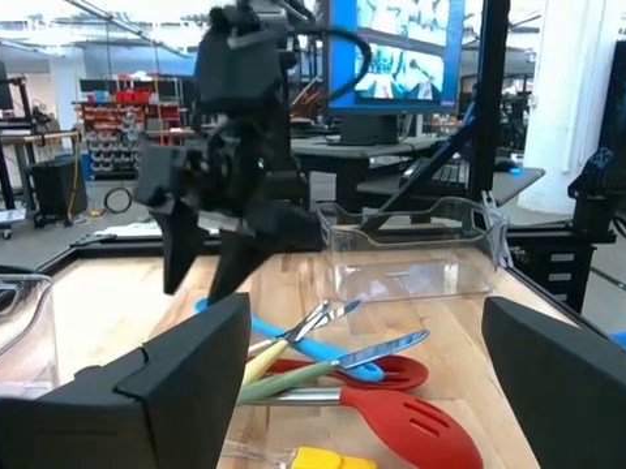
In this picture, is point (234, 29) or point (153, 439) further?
point (234, 29)

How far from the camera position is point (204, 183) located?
1.096 ft

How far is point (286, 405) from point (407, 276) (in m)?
0.282

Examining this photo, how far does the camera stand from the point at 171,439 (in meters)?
0.066

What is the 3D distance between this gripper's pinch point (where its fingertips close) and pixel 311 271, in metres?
0.546

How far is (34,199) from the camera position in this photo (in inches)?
136.68

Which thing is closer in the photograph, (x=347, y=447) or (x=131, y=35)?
(x=347, y=447)

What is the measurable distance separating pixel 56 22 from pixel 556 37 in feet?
15.649

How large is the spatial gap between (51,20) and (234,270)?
5.338 m

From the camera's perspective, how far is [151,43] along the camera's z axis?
4.612 m

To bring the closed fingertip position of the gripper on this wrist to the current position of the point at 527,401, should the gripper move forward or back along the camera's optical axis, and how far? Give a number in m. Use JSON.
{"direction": "back", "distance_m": 0.023}

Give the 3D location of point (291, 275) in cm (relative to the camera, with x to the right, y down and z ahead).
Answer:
(-3.2, 6.2, 64.0)

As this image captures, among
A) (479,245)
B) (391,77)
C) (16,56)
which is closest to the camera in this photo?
(479,245)

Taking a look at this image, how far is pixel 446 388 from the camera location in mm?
376

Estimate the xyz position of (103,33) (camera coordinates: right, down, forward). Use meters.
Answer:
(-2.224, -2.145, 4.576)

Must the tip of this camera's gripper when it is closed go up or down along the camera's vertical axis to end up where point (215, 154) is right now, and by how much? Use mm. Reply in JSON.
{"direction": "up", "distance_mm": 83}

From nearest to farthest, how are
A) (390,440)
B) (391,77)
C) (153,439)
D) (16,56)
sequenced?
1. (153,439)
2. (390,440)
3. (391,77)
4. (16,56)

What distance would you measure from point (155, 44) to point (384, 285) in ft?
15.915

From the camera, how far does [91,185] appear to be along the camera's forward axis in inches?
172.95

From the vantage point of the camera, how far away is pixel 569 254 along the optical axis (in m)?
0.831

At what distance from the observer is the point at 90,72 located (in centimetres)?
465.6

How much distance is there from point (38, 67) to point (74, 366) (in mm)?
5134

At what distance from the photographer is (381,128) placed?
104.9 centimetres

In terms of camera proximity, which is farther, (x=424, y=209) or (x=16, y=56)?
(x=16, y=56)

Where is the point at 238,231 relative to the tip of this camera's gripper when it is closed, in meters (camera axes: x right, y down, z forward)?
(-0.075, -0.023, 0.239)

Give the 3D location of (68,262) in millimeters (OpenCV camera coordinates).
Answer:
(-406, 47, 713)

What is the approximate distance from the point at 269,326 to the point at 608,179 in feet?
2.125
